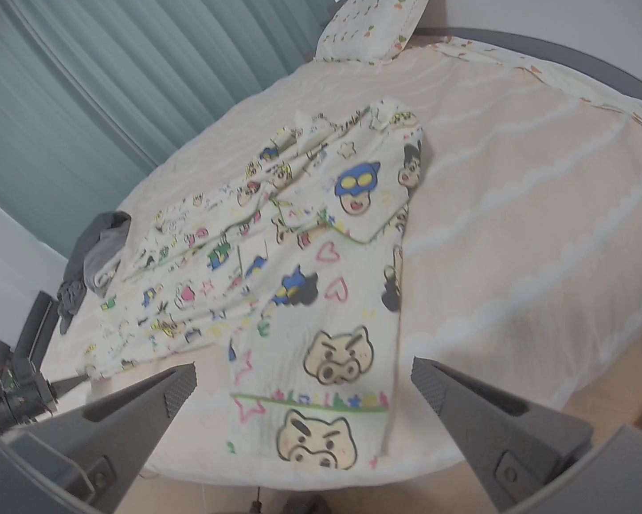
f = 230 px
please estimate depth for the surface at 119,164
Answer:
About 125.8 cm.
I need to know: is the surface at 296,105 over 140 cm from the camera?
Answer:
No.
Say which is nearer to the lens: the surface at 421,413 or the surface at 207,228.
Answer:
The surface at 421,413.
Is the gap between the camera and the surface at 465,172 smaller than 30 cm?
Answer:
Yes.
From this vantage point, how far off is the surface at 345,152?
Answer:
About 26.6 cm.
